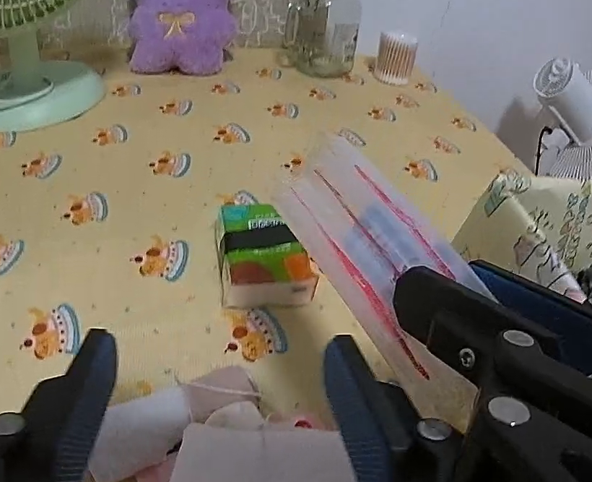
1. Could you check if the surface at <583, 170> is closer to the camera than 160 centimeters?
Yep
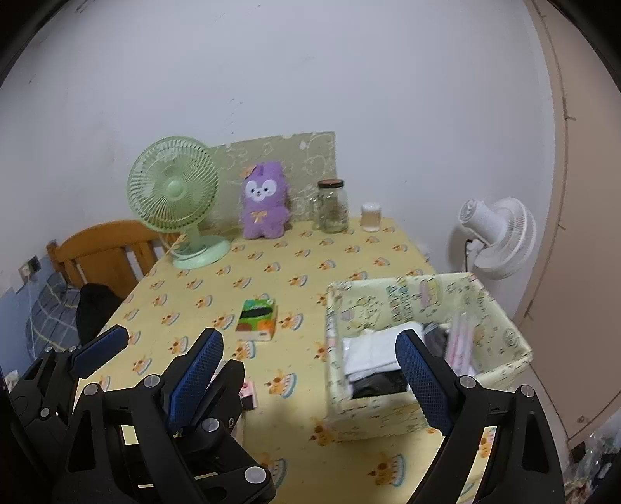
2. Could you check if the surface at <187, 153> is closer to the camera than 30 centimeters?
Nope
